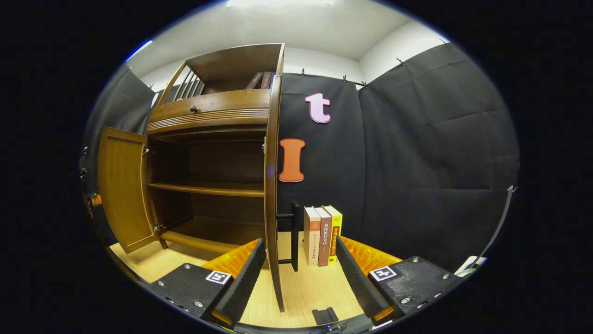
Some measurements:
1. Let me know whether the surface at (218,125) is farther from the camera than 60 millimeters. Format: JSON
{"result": true}
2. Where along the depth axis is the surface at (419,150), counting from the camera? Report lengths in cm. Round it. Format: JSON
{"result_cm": 18}
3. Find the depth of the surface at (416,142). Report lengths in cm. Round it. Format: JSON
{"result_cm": 19}
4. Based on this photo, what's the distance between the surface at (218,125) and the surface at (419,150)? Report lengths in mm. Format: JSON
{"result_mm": 278}
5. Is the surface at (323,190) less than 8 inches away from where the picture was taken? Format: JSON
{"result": false}
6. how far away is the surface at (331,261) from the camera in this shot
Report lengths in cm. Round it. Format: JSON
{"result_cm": 14}
